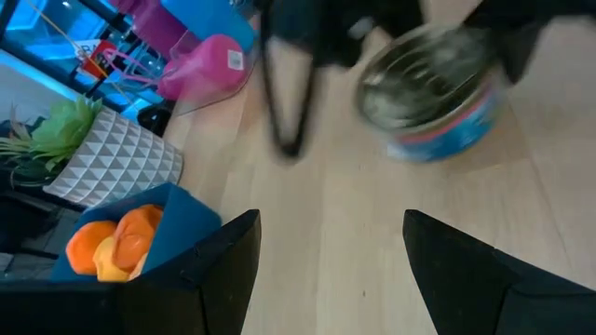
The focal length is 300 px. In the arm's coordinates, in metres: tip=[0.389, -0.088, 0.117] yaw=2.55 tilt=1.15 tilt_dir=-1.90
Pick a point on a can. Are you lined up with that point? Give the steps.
Can: pixel (433, 88)
Where the gripper would land if it went straight down: (411, 306)
Offset right in the picture: about 0.055 m
Offset up in the picture: about 0.095 m
Picture right, in the arm's axes = (cos(yaw), sin(yaw)) = (cos(2.55), sin(2.55)) = (-0.830, 0.558)
Picture up, in the arm's axes = (-sin(yaw), cos(yaw)) = (-0.558, -0.830)
Move = offset right * picture right + offset up * picture up = 0.055 * (-0.830, 0.558) + 0.095 * (-0.558, -0.830) = (-0.099, -0.048) m
New position = tip + move = (0.389, -0.088) + (-0.099, -0.048) = (0.290, -0.136) m
Distance to move = sqrt((-0.099)^2 + (-0.048)^2) = 0.110 m
Lined up (within 0.02 m)? 0.110 >= 0.02, so no
